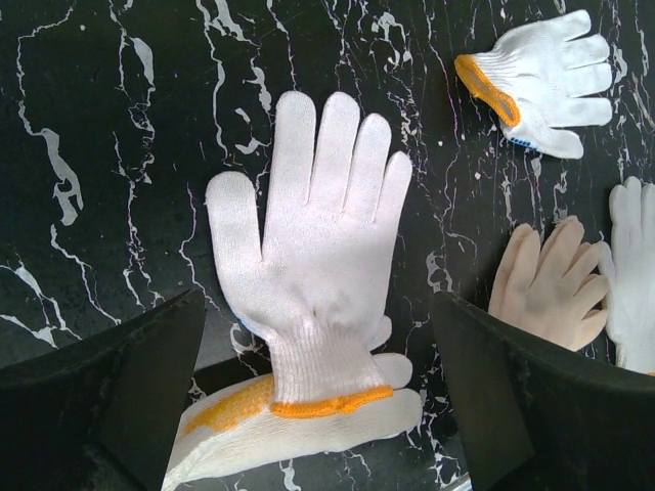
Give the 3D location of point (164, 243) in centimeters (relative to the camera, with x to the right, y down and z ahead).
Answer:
(-9.3, -0.3, 24.1)

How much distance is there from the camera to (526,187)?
380 millimetres

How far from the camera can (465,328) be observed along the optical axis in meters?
0.115

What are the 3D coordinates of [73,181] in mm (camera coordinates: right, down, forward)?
(-136, -37, 220)

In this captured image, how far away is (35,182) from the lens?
0.696 feet

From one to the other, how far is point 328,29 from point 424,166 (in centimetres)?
12.6

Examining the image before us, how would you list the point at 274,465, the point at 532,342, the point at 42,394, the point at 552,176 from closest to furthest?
the point at 42,394 → the point at 532,342 → the point at 274,465 → the point at 552,176

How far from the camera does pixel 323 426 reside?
26.8cm

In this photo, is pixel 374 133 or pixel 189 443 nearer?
pixel 189 443

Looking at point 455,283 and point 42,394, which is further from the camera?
point 455,283

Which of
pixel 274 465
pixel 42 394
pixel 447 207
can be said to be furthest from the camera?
pixel 447 207

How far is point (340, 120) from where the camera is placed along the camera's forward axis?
285 millimetres

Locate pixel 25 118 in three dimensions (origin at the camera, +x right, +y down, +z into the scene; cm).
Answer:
(-15.6, -6.9, 20.9)

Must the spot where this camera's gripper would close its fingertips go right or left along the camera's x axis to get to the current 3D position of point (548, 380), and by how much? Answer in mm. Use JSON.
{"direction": "right", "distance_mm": 43}

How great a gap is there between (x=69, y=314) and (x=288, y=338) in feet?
0.409

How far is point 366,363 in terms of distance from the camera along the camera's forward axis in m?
0.248

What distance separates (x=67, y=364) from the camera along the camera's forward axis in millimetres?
78

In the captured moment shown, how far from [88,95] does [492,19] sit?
1.106 ft

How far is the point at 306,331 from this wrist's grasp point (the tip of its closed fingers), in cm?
11.6

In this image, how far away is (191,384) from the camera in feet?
0.818

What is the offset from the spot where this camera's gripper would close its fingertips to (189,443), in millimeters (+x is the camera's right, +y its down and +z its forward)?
(-69, 86, 66)

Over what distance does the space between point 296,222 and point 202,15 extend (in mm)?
142

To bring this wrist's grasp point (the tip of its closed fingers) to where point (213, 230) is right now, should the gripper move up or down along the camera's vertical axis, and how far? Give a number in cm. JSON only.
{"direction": "up", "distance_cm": 3.0}

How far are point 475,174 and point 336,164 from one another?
0.141m

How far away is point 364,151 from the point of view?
0.294 meters

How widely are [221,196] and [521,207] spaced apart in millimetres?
282
